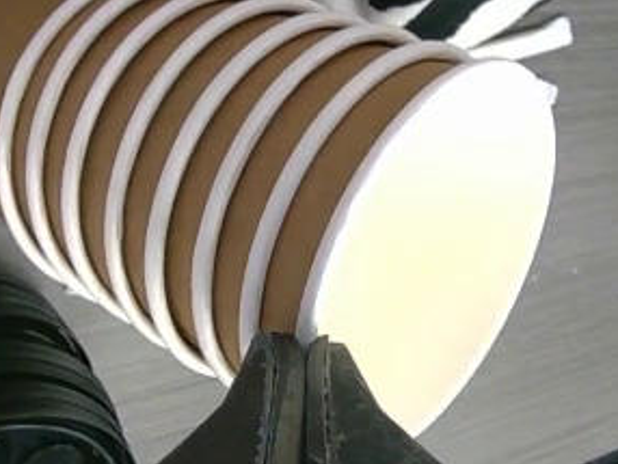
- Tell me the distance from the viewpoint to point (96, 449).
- roughly 26.5 centimeters
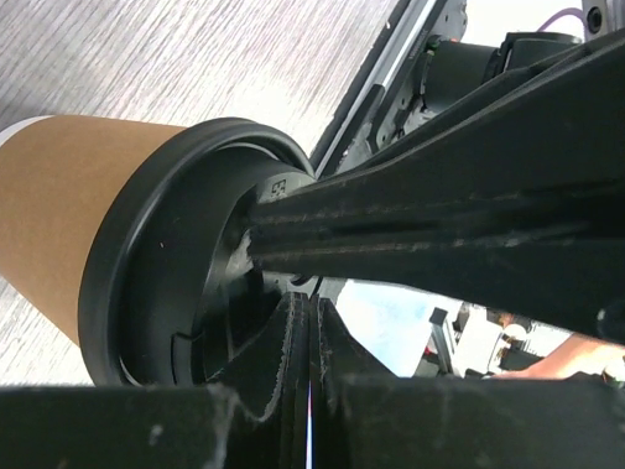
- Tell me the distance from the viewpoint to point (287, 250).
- roughly 10.6 centimeters
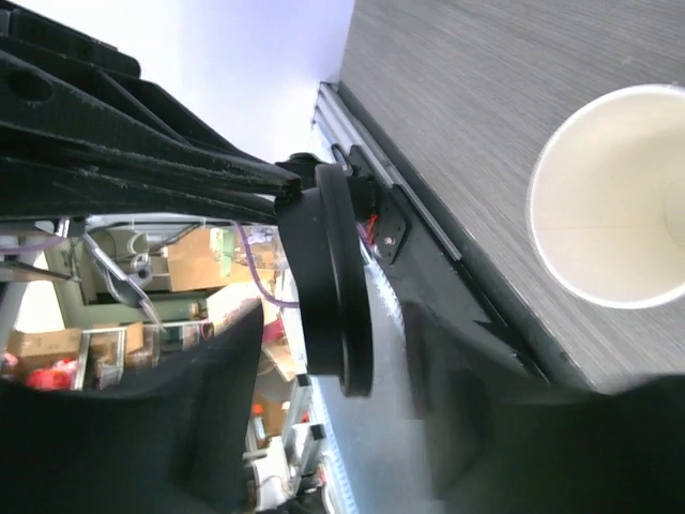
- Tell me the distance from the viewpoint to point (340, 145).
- roughly 68.2 centimeters
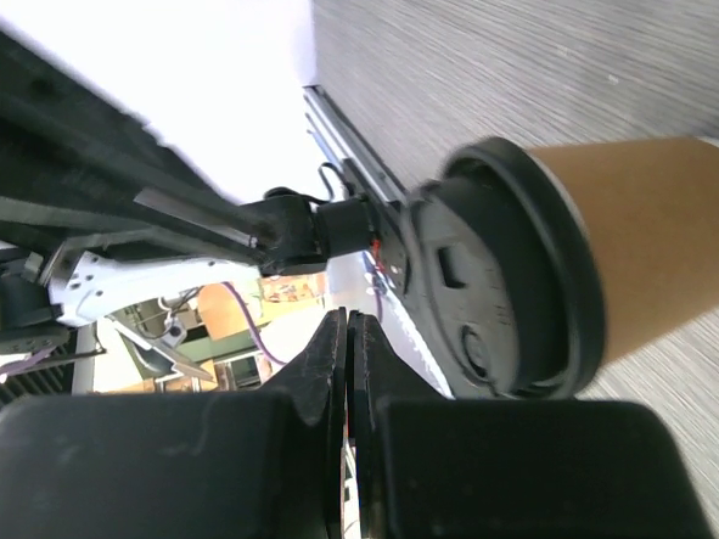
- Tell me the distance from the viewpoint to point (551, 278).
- roughly 11.7 centimeters
